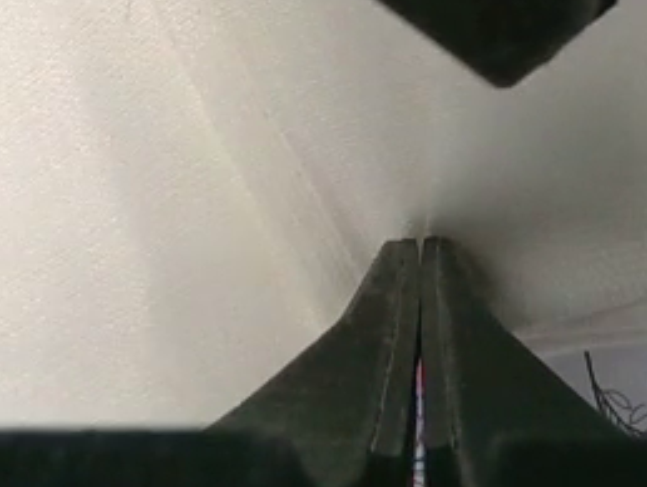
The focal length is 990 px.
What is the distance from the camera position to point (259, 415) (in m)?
0.085

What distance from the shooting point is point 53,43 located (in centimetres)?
17.0

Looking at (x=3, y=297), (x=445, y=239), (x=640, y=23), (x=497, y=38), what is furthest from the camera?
(x=3, y=297)

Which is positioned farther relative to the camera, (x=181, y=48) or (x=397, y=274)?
(x=181, y=48)

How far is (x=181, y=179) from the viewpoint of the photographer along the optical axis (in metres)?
0.166

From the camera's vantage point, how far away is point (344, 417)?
3.31 inches

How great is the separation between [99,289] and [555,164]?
0.089m

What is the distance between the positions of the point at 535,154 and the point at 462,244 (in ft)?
0.061

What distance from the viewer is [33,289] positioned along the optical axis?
0.188 meters

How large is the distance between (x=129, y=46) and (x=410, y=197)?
54 mm

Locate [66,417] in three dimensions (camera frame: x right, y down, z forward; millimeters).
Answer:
(-47, 32, 193)

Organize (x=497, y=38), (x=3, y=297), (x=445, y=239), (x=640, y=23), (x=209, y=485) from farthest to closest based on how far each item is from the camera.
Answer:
(x=3, y=297)
(x=445, y=239)
(x=640, y=23)
(x=497, y=38)
(x=209, y=485)

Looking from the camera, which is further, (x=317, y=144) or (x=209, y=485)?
(x=317, y=144)

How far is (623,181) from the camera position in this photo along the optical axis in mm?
125

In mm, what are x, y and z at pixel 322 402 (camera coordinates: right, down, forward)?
(0, 14, 88)

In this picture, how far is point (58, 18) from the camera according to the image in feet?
0.550

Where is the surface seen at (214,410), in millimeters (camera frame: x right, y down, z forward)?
(-18, 29, 179)

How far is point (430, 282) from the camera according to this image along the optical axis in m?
0.123

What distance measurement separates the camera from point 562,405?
86 mm

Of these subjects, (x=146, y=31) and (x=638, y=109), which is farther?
(x=146, y=31)

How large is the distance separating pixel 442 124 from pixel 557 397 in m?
0.060

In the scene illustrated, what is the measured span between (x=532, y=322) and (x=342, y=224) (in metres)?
0.033

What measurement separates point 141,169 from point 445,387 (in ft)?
0.304
